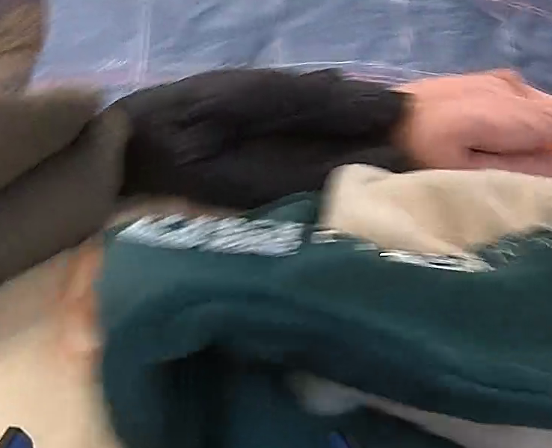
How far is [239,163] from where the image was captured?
0.32m

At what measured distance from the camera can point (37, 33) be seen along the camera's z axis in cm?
93.7

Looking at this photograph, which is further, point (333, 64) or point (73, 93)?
point (333, 64)

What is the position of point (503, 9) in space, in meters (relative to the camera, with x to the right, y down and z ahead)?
(0.652, -0.611, 1.065)

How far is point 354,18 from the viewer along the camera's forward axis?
40.03 inches

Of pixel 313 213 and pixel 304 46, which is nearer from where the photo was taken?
pixel 313 213

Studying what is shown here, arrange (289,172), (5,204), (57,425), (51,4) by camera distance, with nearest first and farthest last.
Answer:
(57,425) < (5,204) < (289,172) < (51,4)

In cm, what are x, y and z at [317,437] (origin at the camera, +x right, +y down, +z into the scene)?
(1.8, 7.7, 15.7)

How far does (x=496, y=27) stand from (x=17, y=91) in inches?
47.23

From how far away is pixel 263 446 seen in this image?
149mm

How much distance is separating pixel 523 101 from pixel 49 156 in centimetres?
40.9

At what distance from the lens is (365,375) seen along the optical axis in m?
0.14

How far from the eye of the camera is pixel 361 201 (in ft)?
0.89

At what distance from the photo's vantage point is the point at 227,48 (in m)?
0.98

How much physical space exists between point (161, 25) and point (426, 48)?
61.5cm

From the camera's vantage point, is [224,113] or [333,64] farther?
[333,64]

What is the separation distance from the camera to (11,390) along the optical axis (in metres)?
0.19

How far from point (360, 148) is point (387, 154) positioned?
0.077 feet

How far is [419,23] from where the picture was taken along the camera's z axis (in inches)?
40.68

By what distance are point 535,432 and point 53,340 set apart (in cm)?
23.8

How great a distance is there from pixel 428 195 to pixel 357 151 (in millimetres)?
82

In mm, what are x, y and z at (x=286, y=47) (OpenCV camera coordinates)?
(38, -400, 992)

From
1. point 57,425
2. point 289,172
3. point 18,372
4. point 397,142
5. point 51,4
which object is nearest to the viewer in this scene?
point 57,425
